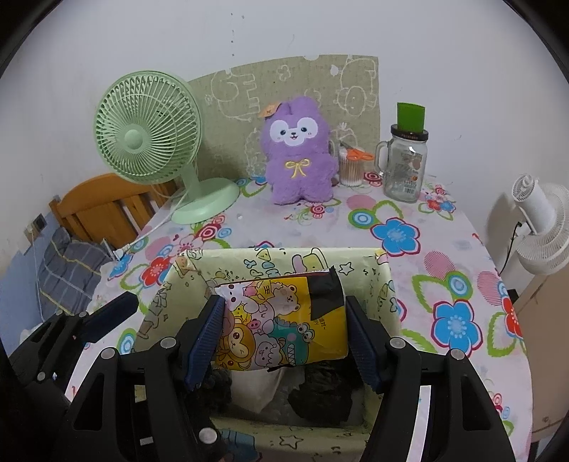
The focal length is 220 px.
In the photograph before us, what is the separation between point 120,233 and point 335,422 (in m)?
0.95

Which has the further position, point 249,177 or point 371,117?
point 249,177

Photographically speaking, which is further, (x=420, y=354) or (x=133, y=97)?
(x=133, y=97)

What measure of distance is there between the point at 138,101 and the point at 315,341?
14.70 inches

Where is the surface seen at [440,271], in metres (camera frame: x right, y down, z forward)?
(0.219, 0.039, 0.247)

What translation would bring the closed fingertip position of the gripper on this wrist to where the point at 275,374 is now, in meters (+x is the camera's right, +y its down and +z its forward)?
(-0.008, 0.087, 0.052)

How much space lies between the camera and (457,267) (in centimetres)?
24.4

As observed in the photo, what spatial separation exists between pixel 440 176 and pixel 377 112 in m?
0.24

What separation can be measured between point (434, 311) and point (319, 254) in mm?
171

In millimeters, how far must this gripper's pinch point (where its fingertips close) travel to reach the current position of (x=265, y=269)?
72

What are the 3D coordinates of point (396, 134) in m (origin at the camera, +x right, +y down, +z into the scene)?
(0.195, -0.187, 0.306)

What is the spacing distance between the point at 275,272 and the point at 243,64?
1.447 ft

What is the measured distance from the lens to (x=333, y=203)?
1.309ft

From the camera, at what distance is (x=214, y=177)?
0.55 metres

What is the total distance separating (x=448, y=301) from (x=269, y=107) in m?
0.46

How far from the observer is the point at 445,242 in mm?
283

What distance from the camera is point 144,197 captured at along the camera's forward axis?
23.81 inches

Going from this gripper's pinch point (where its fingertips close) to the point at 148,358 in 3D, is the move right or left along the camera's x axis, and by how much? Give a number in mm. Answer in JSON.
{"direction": "left", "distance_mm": 50}

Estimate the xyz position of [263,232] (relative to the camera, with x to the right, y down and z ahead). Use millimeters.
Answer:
(-33, -19, 369)

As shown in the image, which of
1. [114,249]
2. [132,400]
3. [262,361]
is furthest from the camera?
[114,249]

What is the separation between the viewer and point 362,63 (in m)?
0.31

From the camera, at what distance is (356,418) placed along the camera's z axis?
135 mm

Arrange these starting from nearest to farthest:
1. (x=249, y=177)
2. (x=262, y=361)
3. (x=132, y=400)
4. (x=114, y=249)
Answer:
1. (x=132, y=400)
2. (x=262, y=361)
3. (x=249, y=177)
4. (x=114, y=249)

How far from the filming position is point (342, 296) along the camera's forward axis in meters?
0.10

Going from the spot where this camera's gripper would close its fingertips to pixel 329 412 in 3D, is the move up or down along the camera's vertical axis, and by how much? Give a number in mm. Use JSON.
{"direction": "down", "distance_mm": 90}

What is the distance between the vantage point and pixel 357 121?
40.6 centimetres

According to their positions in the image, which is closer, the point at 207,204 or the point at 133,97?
the point at 133,97
